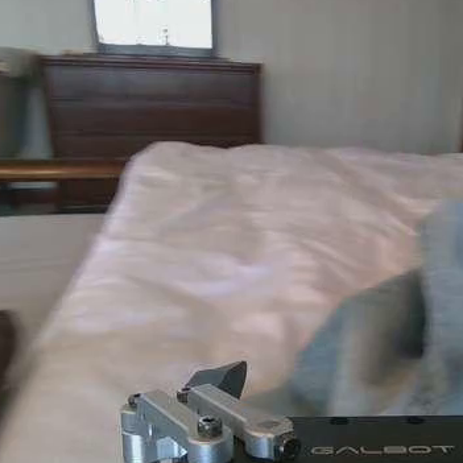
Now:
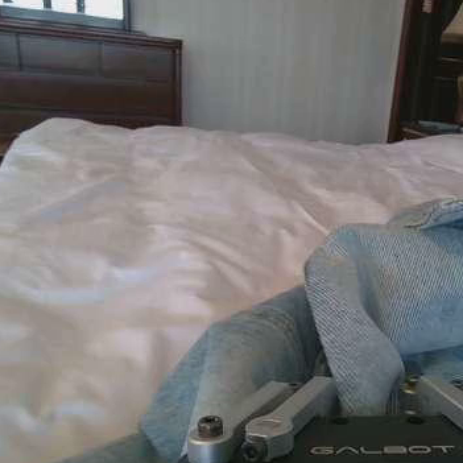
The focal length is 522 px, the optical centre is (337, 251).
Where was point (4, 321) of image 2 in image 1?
[168, 305]
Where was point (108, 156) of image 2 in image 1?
[213, 174]
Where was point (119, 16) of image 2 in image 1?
[208, 45]
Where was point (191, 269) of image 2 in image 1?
[304, 266]
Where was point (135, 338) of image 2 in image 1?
[268, 319]
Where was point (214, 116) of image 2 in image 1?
[292, 133]
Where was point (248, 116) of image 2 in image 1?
[324, 132]
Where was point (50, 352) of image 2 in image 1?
[206, 329]
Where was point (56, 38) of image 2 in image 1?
[152, 70]
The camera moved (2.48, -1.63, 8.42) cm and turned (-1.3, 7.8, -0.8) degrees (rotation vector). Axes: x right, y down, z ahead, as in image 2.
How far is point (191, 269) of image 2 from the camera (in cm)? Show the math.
Same point in image 1: (304, 266)
Lens distortion: small
Corrected for the turn = (304, 266) rotated by (1.3, -7.8, 0.8) degrees = (231, 253)
Disparity in x = 231 - 191 = 40 px
Pixels from centre = 231 - 337 = -106 px
Depth = (focal length * move right - pixels from centre * move ahead) / disparity = (522 * 2.48 - (-106) * 8.42) / 40 = (1294.56 - (-892.52)) / 40 = 2187.08 / 40 = 54.7 cm
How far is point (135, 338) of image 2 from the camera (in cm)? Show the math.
Same point in image 1: (268, 319)
Lens distortion: small
Corrected for the turn = (268, 319) rotated by (1.3, -7.8, 0.8) degrees = (193, 307)
Disparity in x = 193 - 135 = 58 px
Pixels from centre = 193 - 337 = -144 px
Depth = (focal length * move right - pixels from centre * move ahead) / disparity = (522 * 2.48 - (-144) * 8.42) / 58 = (1294.56 - (-1212.48)) / 58 = 2507.04 / 58 = 43.2 cm
